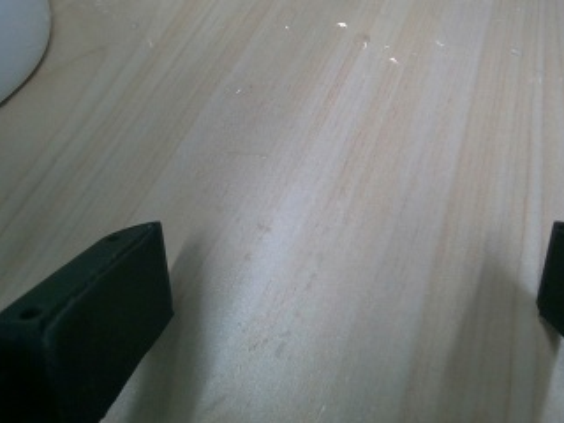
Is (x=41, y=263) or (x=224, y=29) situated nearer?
(x=41, y=263)

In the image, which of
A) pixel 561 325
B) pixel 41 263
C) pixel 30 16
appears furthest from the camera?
pixel 30 16

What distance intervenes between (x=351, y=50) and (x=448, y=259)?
83mm

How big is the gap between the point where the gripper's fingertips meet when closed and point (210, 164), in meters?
0.047

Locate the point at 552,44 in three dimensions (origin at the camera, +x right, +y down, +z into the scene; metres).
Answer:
(0.100, -0.062, 0.132)

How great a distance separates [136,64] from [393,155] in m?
0.095

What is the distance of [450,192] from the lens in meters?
0.108

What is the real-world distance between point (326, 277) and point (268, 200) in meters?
0.028

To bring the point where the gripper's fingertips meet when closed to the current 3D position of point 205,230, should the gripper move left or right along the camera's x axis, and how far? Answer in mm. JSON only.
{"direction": "left", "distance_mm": 41}

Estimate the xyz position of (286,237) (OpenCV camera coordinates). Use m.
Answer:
(0.001, 0.007, 0.105)

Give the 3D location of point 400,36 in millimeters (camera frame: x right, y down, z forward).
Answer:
(44, -65, 138)

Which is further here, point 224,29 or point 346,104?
point 224,29

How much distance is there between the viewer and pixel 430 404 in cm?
8.4

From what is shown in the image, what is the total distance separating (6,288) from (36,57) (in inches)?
3.13

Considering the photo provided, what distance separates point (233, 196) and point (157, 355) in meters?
0.045

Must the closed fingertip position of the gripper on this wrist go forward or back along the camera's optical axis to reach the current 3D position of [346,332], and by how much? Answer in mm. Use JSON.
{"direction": "back", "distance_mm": 20}

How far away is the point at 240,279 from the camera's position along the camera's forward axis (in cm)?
10.1

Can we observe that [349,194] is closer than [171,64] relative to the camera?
Yes

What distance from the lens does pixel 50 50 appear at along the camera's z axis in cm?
14.4

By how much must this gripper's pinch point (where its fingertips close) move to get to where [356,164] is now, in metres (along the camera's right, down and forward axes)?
(0.003, -0.022, 0.002)

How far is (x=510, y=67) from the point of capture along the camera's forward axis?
12.8 centimetres

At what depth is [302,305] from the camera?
96 mm

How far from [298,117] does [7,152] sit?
0.090 metres

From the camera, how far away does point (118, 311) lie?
70 millimetres

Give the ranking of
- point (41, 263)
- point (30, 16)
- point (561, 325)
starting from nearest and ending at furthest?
1. point (561, 325)
2. point (41, 263)
3. point (30, 16)

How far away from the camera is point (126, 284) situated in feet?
0.236

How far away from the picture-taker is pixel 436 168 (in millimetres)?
112
